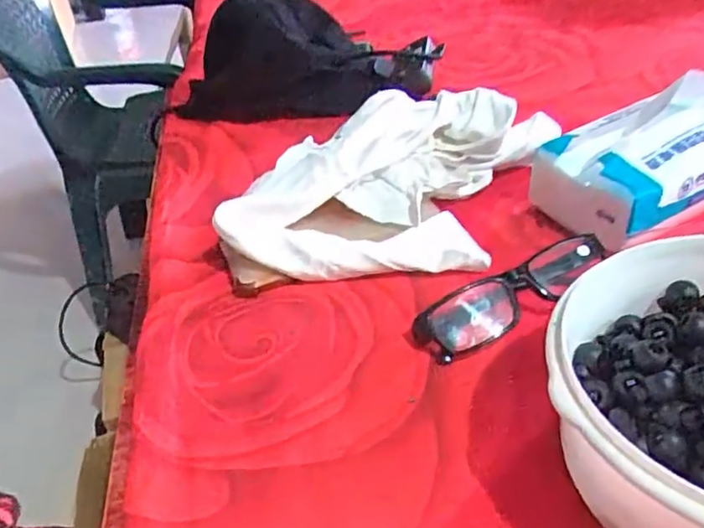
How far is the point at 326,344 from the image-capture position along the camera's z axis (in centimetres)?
39.0

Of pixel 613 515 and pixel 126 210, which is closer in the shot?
pixel 613 515

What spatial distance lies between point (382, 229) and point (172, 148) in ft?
0.863

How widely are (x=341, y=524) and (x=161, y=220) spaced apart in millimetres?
307

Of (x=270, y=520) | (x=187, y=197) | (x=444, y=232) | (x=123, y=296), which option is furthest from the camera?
(x=123, y=296)

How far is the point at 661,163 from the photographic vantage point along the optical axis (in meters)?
0.422

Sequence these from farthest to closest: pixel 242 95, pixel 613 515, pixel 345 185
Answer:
pixel 242 95 → pixel 345 185 → pixel 613 515

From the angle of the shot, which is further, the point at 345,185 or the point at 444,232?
the point at 345,185

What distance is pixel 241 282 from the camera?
1.439 feet

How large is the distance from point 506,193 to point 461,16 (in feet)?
1.610

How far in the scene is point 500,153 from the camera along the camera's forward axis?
1.641 ft

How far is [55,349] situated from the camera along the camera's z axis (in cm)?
199.7

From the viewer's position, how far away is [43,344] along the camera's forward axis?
77.28 inches

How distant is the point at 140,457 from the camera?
0.329 m

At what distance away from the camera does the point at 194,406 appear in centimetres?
35.8

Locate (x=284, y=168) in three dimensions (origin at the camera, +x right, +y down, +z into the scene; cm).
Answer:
(-5.4, -7.7, 50.1)

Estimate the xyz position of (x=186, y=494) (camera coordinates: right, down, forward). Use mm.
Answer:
(-82, 115, 310)

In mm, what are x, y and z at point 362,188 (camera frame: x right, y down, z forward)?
(8, -58, 482)

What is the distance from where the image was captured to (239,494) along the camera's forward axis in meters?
0.309

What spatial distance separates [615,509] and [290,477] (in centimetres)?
15.1

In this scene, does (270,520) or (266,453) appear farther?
(266,453)

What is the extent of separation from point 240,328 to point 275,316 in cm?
2.4
